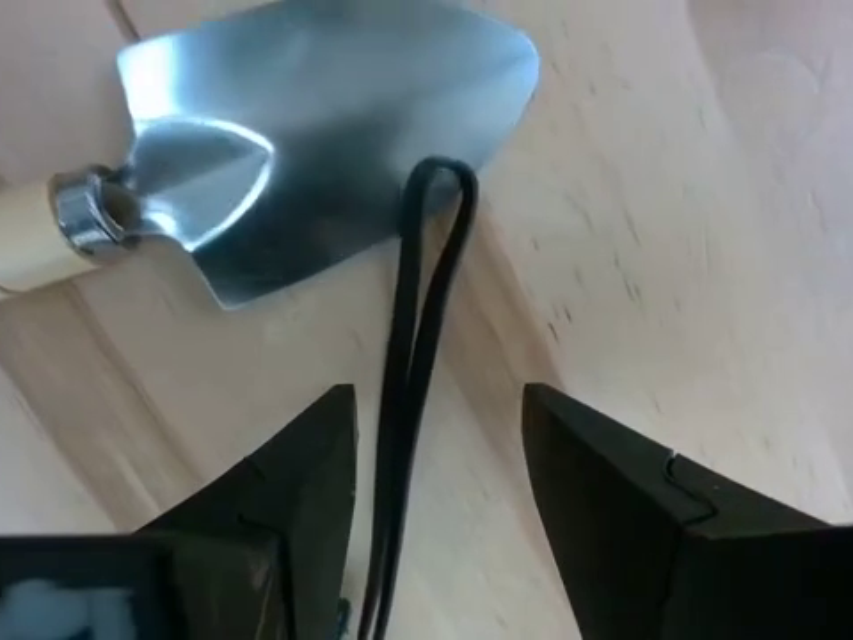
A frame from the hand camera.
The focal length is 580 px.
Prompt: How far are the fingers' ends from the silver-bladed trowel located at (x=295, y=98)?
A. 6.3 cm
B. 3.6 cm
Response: A

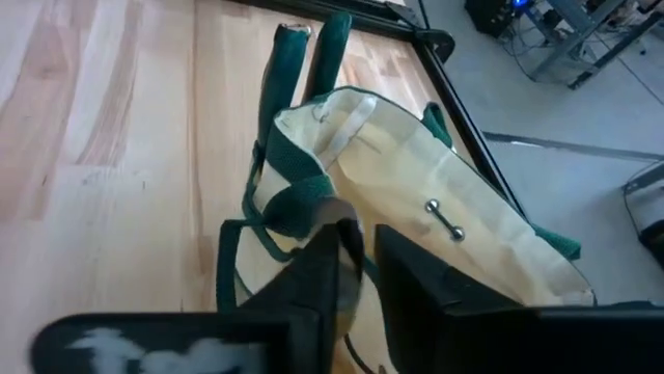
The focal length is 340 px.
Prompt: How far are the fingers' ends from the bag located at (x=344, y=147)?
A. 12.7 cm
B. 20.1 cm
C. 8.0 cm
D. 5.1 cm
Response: A

